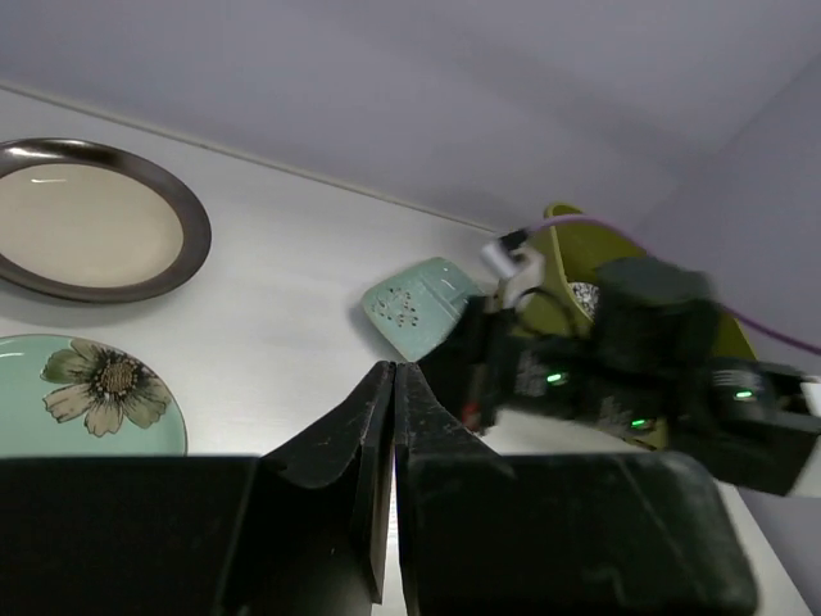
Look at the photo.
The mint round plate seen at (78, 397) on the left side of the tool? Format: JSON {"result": true}
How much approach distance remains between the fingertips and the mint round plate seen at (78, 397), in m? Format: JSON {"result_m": 0.119}
